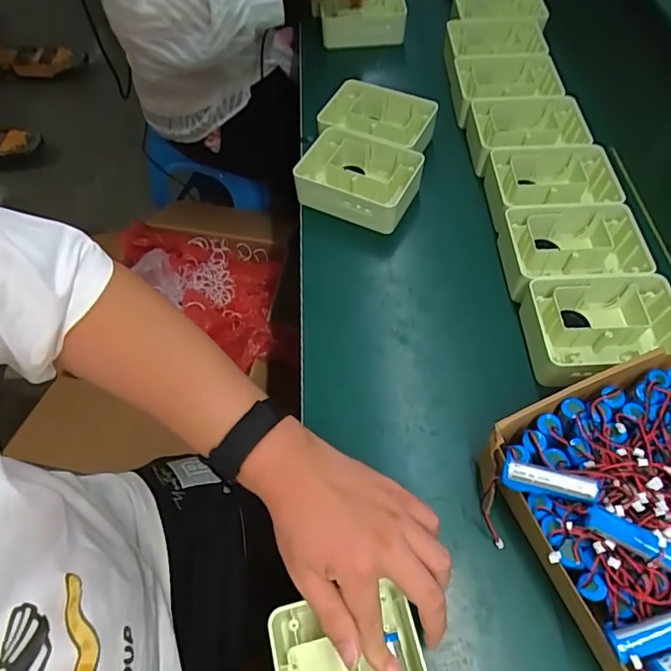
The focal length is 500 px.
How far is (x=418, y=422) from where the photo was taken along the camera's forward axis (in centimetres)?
48.9

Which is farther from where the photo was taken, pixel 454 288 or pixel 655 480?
pixel 454 288

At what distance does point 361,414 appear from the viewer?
1.614 feet

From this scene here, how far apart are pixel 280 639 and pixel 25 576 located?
0.598 feet

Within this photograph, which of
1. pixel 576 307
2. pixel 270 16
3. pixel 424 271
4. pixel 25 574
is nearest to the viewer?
pixel 25 574

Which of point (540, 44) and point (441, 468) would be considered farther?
point (540, 44)

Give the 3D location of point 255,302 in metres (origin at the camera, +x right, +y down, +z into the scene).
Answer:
(-0.169, -0.069, 1.048)

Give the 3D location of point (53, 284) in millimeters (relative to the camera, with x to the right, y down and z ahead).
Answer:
(-192, -35, 339)

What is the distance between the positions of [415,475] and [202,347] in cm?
22.7

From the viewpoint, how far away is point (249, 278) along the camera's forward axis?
108.5 centimetres

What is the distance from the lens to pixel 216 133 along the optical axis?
40.53 inches

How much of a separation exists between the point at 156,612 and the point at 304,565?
0.157m

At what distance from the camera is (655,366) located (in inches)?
17.08

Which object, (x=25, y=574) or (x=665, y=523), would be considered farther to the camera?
(x=665, y=523)

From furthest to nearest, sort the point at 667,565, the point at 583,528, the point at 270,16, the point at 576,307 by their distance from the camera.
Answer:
the point at 270,16 > the point at 576,307 > the point at 583,528 > the point at 667,565

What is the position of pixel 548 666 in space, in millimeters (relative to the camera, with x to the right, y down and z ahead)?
(165, 257, 386)

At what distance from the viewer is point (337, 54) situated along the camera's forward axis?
34.08 inches

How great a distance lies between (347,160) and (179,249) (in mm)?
599

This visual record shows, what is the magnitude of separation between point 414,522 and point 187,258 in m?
0.903

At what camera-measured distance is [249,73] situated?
37.80 inches

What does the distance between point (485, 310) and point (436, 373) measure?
0.362 feet

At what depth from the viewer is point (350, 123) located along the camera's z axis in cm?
69.6

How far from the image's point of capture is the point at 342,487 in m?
0.372
